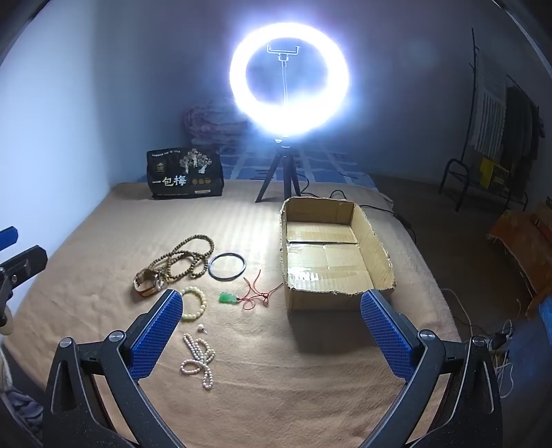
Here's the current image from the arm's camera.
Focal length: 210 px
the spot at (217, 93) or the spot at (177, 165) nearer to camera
The spot at (177, 165).
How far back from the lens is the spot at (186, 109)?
~1.106 meters.
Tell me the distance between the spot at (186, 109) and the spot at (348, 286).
~1.331 meters.
